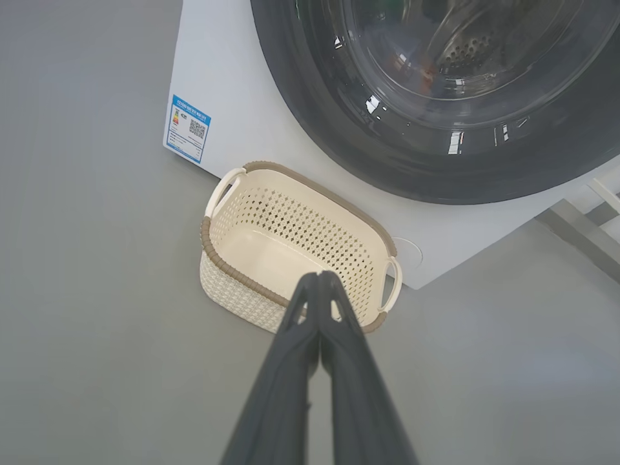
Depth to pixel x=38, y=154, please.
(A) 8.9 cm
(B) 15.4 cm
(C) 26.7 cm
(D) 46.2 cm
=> (D) 46.2 cm
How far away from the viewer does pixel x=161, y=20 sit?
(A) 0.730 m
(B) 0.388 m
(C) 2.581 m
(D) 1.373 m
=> (A) 0.730 m
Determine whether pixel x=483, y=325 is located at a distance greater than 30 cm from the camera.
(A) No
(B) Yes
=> (B) Yes
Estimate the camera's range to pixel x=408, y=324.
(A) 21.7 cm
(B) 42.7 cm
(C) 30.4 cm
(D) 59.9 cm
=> (D) 59.9 cm
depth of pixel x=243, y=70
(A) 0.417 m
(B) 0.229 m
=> (A) 0.417 m
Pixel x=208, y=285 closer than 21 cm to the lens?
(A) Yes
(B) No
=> (B) No
